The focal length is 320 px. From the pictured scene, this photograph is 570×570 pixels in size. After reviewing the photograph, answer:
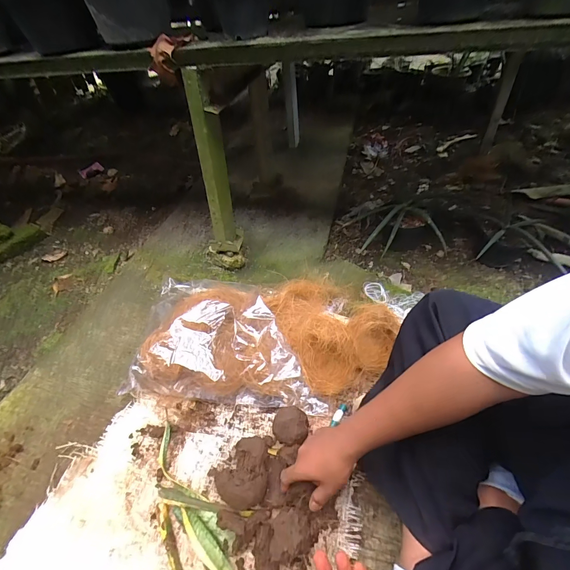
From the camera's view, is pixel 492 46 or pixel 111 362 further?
pixel 111 362

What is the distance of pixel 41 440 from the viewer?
659 mm

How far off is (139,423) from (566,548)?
0.68m

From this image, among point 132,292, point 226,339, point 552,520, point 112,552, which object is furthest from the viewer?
point 132,292

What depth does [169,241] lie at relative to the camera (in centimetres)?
109.0

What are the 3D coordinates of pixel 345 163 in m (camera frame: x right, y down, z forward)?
(0.263, -0.531, 1.403)

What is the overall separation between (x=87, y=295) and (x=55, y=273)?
21.1 cm

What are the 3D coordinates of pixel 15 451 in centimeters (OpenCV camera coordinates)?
(-53.9, 33.2, 64.3)

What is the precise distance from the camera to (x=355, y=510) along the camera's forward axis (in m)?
0.53

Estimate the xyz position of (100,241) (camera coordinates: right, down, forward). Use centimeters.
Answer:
(-67.9, -16.1, 118.5)

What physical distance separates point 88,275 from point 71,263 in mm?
122

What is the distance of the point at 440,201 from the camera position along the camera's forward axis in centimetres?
123.3

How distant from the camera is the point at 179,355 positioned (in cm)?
66.4

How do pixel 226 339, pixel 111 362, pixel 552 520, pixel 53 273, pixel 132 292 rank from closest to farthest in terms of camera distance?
pixel 552 520, pixel 226 339, pixel 111 362, pixel 132 292, pixel 53 273

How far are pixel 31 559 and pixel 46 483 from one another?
0.12 metres

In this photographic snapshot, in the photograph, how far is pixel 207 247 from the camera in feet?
3.44

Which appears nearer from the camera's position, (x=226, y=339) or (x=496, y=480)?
(x=496, y=480)

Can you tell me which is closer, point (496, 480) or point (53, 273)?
point (496, 480)

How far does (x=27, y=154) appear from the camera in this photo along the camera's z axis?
1.79 meters

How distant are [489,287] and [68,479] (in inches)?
42.65

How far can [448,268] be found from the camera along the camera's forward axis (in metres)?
0.97

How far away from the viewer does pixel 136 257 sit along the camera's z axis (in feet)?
3.51

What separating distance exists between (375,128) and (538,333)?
1.64 metres
